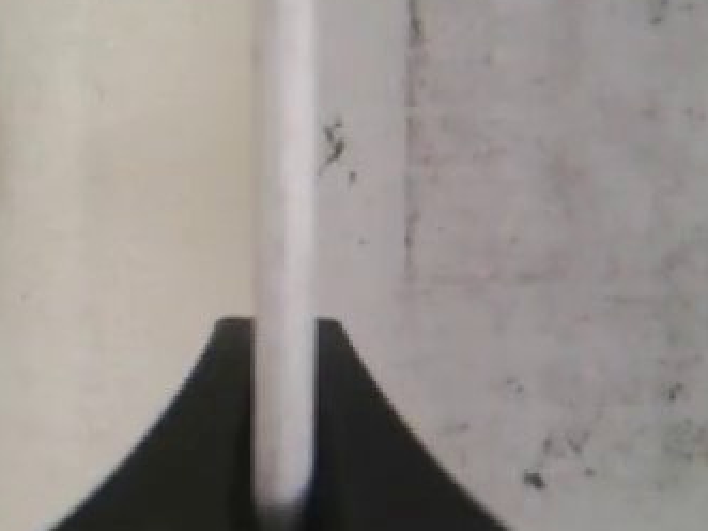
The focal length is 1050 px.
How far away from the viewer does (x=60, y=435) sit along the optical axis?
200 mm

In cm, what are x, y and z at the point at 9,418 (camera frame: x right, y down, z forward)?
(-6.5, 2.9, 19.9)

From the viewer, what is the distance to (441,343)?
0.588ft

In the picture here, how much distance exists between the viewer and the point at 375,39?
0.170 meters

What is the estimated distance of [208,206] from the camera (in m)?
0.188

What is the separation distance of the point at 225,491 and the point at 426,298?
0.098 meters

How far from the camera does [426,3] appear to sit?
0.169 metres

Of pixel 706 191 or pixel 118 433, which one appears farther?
pixel 118 433

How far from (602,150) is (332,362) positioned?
8.1cm

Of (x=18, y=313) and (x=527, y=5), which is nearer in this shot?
(x=527, y=5)

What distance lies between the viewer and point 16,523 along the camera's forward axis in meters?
0.205

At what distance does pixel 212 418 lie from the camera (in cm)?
9.6

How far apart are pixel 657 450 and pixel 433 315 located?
0.042m

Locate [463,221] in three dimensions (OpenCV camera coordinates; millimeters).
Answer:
(18, -7, 176)

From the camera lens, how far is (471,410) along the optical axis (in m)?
0.182

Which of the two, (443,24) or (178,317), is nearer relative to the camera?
(443,24)

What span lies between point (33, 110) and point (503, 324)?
0.295ft

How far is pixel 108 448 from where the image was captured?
200 millimetres

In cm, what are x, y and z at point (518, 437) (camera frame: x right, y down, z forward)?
(2.7, 2.8, 18.3)

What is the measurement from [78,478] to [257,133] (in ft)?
0.245

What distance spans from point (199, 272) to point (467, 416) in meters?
0.053
